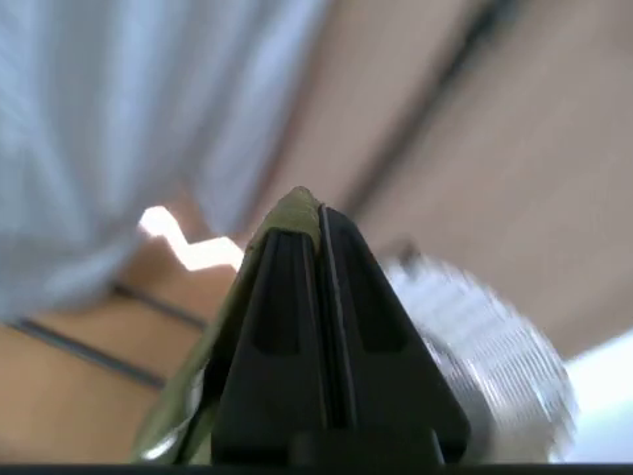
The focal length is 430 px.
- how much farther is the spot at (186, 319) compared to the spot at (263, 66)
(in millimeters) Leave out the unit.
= 307
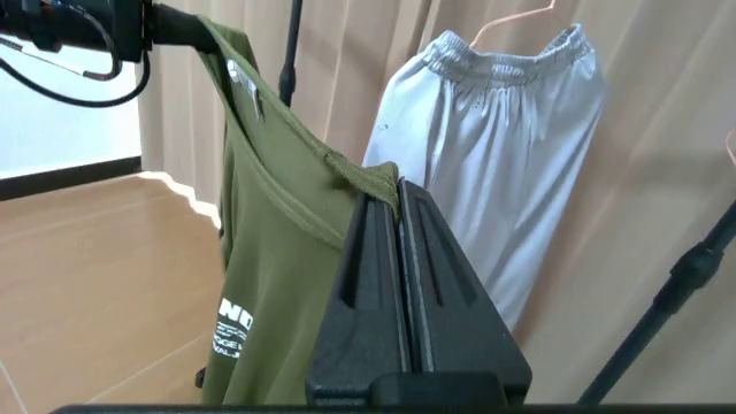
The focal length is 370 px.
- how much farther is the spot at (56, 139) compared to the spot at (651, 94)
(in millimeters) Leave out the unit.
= 902
